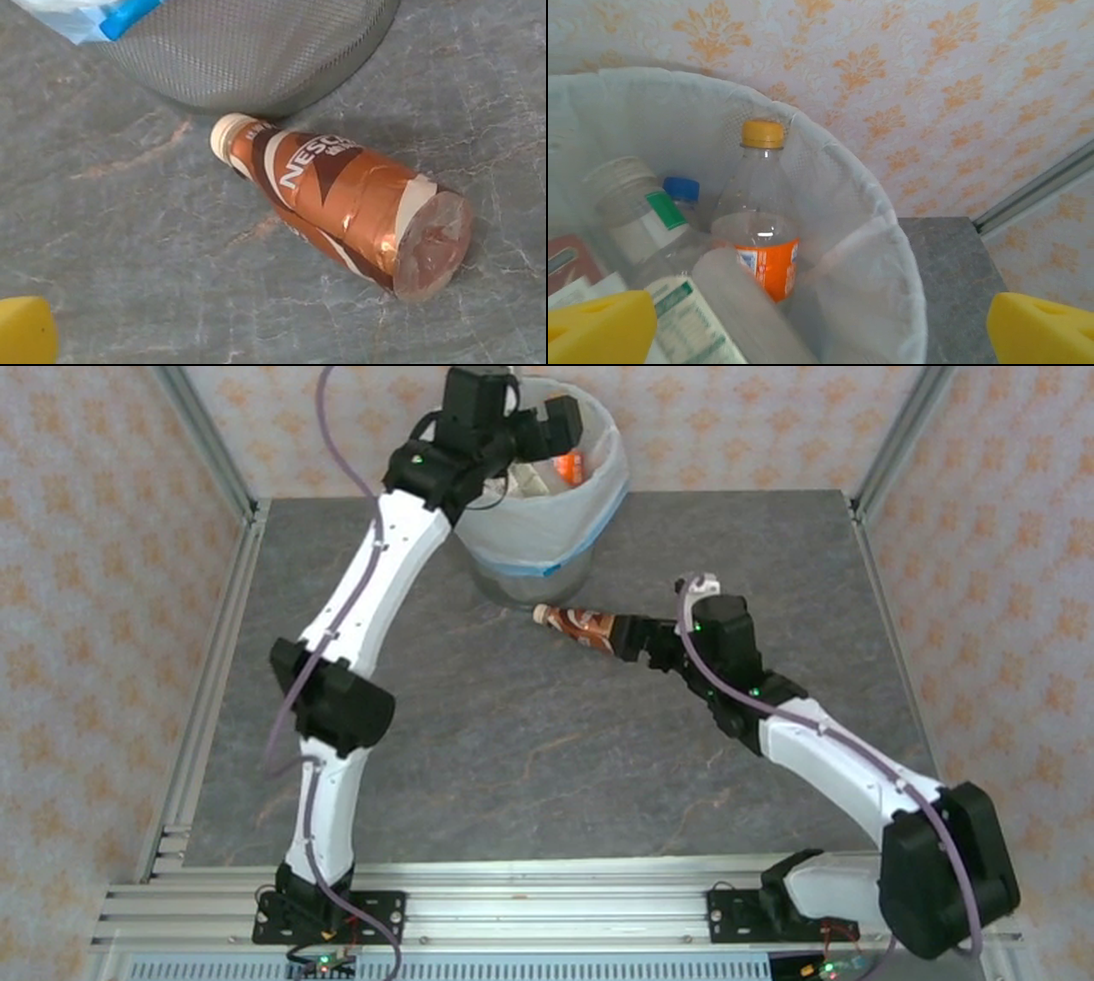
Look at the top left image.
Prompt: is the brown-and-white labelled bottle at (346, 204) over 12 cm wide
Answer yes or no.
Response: no

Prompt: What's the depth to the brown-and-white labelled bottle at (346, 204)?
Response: Looks like 223 mm.

